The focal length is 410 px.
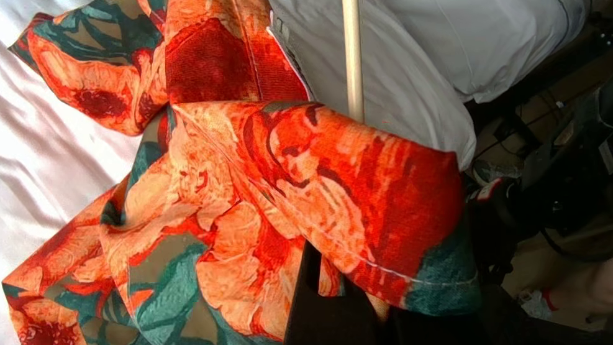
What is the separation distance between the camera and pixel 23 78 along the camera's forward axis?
1.266 feet

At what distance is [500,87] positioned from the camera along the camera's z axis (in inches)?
44.25

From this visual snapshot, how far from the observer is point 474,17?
1.042 metres

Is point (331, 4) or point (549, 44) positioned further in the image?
point (549, 44)

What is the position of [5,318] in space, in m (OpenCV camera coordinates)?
(-0.224, 0.109, 0.302)

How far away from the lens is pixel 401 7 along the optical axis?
1126mm

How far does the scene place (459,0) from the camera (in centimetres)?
104.6

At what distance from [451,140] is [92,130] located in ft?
1.652

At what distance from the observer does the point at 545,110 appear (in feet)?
4.393

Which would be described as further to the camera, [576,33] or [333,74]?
[576,33]

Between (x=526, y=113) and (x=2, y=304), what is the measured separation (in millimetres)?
1628

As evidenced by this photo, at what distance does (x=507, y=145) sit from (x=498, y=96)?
1.682 feet

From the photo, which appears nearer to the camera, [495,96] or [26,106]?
[26,106]

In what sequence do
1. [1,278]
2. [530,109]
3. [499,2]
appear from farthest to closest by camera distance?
[530,109], [499,2], [1,278]

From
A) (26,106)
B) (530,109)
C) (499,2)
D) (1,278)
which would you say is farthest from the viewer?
(530,109)

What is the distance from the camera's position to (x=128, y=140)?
0.396 meters

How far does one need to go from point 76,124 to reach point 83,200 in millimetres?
78

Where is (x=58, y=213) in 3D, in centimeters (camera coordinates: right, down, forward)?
(-20.8, 3.5, 34.4)

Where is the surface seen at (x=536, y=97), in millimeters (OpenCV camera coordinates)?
(753, -246, 1295)

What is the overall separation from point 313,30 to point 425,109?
20.5cm

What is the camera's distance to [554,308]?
1.152 metres

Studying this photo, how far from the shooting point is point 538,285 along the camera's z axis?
47.96 inches

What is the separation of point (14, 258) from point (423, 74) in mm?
577
